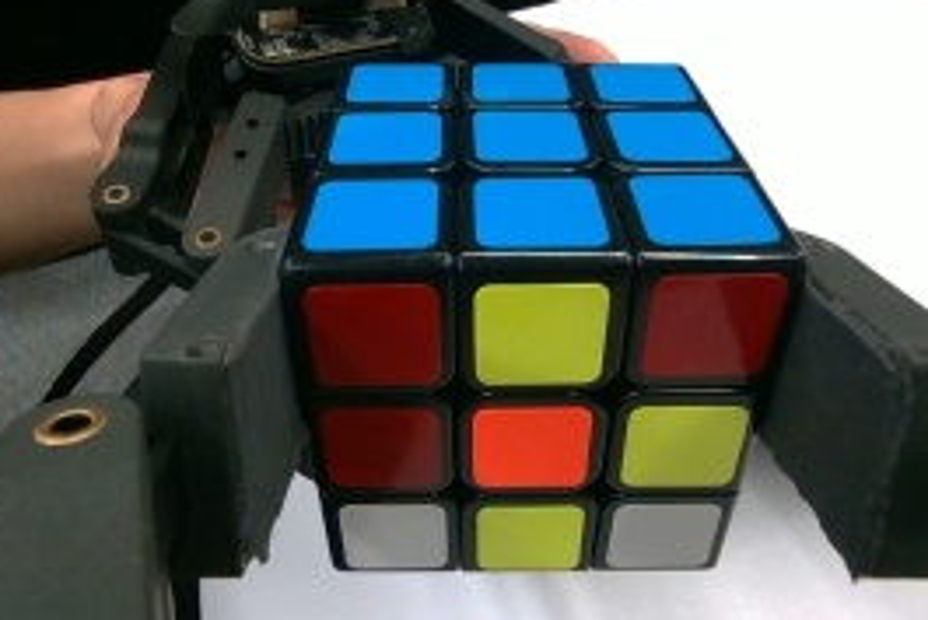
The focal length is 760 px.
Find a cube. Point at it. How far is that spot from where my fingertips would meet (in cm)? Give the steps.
Where the fingertips would meet: at (524, 275), depth ~ 11.2 cm
Cube: at (530, 320), depth ~ 7.3 cm
Forward = object depth - fingertip depth = 7.3 - 11.2 = -3.9 cm
Right of the fingertips ~ -0.2 cm
Down from the fingertips ~ 0.2 cm
Straight-line distance = sqrt(forward**2 + right**2 + down**2) = sqrt((-3.9)**2 + (-0.2)**2 + 0.2**2) = 3.9 cm
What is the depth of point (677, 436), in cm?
8.5
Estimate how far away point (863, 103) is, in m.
0.39
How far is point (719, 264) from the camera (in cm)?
7.1
